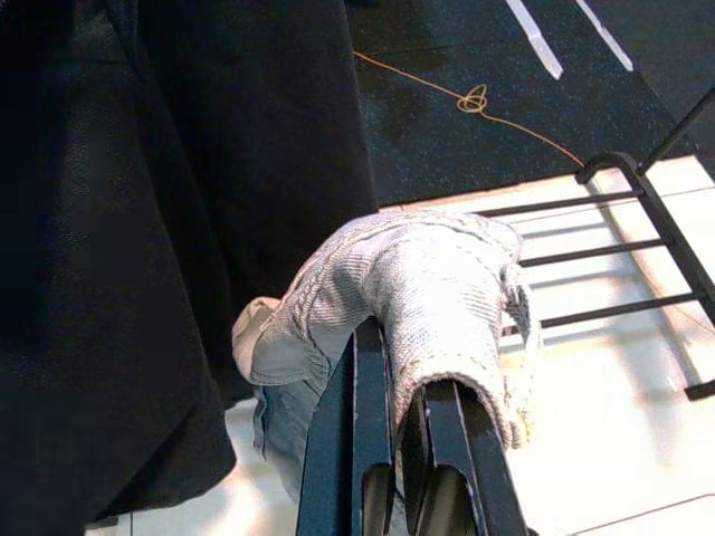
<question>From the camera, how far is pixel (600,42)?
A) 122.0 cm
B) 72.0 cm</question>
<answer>A)</answer>
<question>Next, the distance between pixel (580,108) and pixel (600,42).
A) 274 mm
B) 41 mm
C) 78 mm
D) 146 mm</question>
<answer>A)</answer>
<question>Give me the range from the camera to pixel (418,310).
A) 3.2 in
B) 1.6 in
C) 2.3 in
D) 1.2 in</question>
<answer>A)</answer>
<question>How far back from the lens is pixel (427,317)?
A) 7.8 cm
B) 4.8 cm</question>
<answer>A)</answer>
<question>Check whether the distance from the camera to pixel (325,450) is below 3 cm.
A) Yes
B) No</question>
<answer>B)</answer>
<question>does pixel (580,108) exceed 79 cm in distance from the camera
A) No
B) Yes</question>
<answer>B)</answer>
